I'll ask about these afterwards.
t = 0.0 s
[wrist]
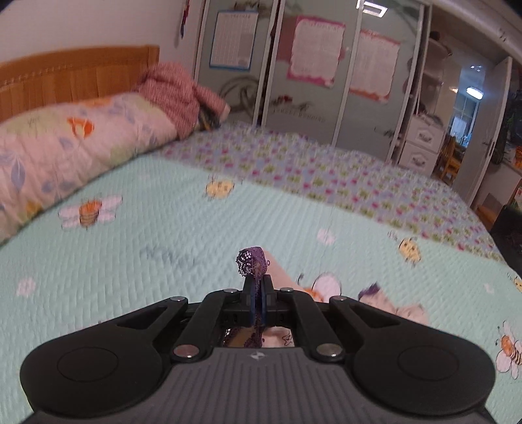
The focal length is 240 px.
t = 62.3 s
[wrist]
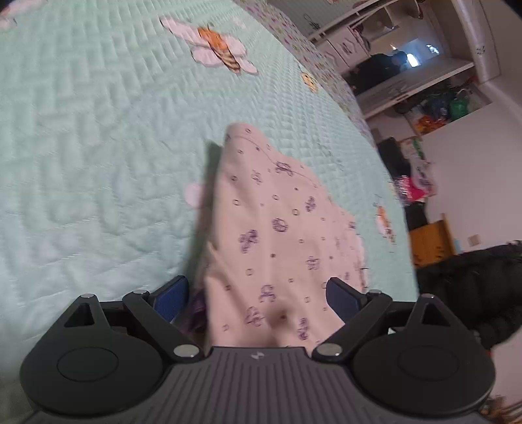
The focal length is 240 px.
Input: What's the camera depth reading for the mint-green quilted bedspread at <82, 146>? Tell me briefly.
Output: 116 millimeters.
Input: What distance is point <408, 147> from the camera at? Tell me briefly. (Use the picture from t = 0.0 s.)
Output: Roughly 1780 millimeters from the viewpoint.
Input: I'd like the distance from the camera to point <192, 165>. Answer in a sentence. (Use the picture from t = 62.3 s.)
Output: The camera is 180 millimeters from point <192, 165>.
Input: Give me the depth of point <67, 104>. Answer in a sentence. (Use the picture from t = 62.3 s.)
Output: Point <67, 104> sits about 112 millimeters away.
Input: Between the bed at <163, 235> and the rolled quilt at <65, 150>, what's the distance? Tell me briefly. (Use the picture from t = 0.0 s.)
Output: ~400 millimeters
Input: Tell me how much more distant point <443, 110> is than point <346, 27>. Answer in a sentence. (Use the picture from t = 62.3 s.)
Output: It's 301 millimeters farther away.
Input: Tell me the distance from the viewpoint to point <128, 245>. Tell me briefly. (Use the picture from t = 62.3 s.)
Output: 123 millimeters or so.
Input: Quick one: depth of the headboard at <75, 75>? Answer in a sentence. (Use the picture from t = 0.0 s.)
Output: That's 787 millimeters.
